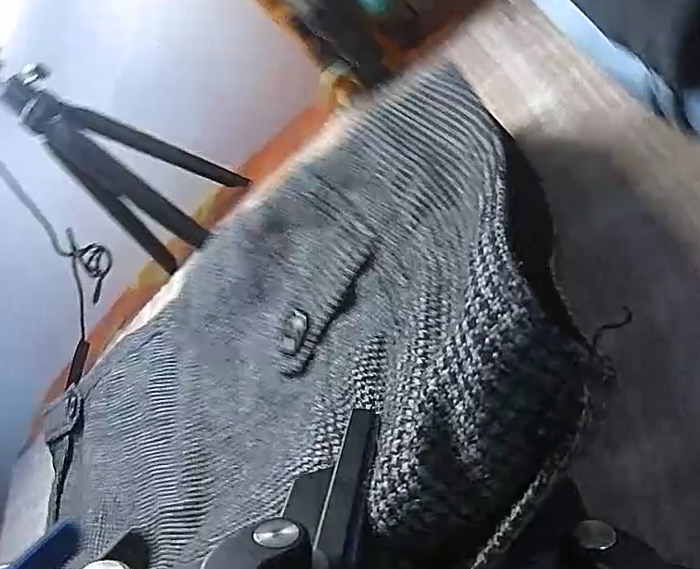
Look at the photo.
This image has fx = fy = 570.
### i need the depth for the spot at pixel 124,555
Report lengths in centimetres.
20.8 cm

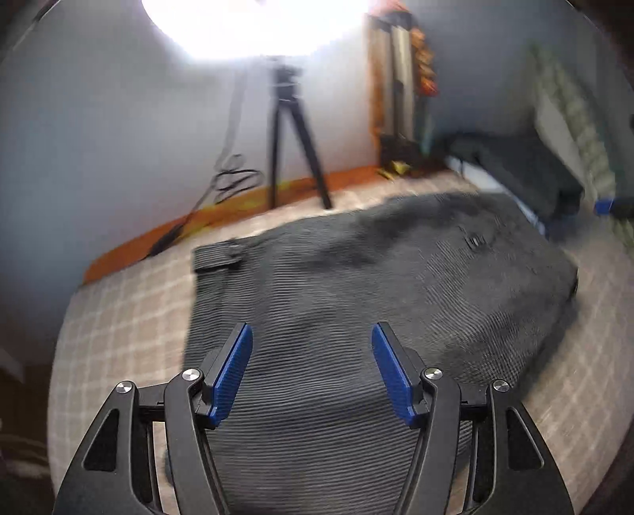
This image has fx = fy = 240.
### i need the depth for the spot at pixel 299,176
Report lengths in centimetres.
36.0 cm

